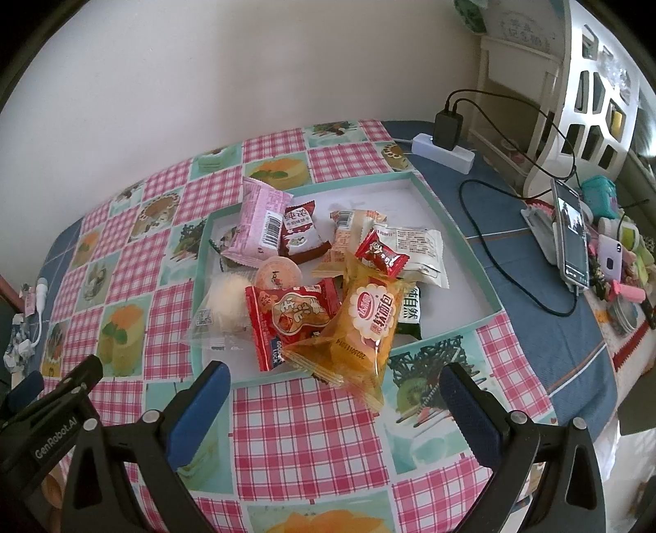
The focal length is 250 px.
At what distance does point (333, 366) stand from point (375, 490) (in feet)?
0.359

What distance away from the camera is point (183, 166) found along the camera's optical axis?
1.409 feet

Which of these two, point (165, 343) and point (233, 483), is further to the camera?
point (165, 343)

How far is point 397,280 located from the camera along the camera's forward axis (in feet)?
0.630

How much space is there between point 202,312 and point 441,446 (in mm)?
232

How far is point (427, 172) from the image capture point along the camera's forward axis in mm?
373

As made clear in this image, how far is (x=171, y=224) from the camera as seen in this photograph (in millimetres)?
354

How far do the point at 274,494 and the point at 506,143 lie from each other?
822 millimetres

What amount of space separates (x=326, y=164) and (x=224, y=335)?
1.075 ft

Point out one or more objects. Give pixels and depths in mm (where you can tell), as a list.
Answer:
- white bun [225,306]: 205 mm
- shallow teal-rimmed white tray [464,242]: 250 mm
- pink packet [260,219]: 244 mm
- phone [572,237]
- orange bread packet [360,328]: 155 mm
- red packet [290,317]: 195 mm

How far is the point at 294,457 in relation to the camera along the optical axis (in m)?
0.171

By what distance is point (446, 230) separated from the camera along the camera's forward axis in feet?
0.916

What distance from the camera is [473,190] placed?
0.344 m

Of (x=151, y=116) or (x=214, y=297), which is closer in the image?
(x=214, y=297)

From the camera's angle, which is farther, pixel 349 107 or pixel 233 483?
pixel 349 107

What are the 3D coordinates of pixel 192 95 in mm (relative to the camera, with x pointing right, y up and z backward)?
(-299, 413, -355)

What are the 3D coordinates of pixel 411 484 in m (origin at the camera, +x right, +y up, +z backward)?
(0.062, -0.151, -0.146)

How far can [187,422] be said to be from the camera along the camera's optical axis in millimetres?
65
